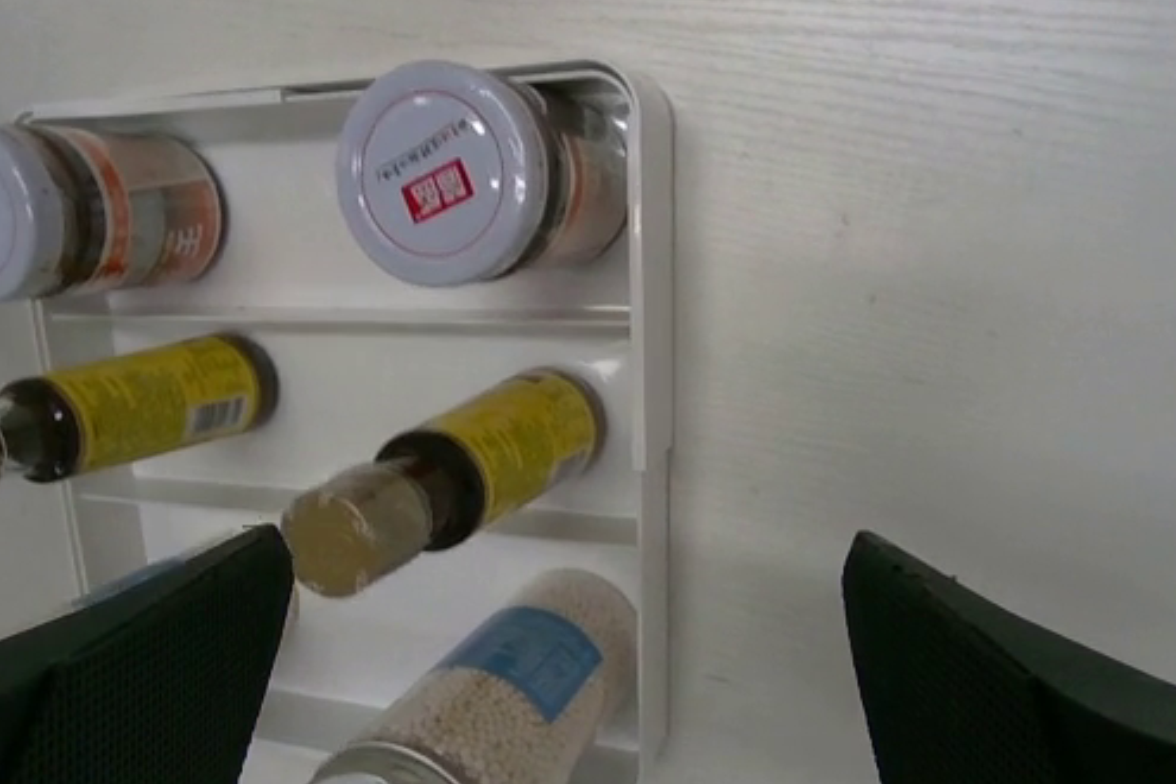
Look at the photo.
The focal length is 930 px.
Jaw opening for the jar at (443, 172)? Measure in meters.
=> 0.056
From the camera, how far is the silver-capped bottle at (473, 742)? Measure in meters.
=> 0.268
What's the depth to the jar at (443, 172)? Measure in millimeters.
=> 255
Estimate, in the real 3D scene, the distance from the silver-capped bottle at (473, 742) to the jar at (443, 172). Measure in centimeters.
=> 16.1
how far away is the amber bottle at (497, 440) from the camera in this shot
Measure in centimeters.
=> 28.4
